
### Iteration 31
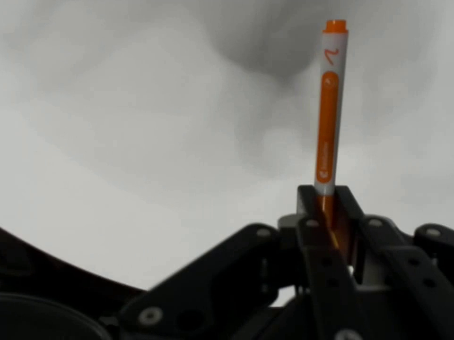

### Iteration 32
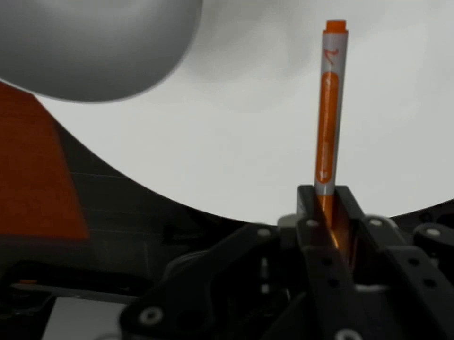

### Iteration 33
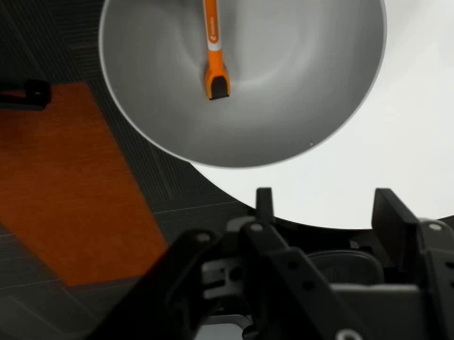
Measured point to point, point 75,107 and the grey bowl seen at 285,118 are 105.1 cm apart.
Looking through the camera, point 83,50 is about 106.8 cm away.
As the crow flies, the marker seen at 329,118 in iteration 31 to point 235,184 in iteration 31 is 15.9 cm.
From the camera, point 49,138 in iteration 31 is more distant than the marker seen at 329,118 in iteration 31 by 13.8 cm.
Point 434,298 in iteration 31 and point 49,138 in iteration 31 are 28.2 cm apart.
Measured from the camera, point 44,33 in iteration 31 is 23.5 cm away.
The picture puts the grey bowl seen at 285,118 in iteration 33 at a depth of 31.2 cm.
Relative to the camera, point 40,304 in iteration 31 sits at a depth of 111.6 cm.
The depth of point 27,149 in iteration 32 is 144.9 cm.
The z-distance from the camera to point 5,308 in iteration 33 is 216.2 cm.
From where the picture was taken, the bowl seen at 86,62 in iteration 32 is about 30.0 cm away.
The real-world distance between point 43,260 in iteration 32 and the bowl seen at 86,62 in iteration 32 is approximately 213.9 cm.
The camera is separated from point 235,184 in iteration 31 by 29.6 cm.
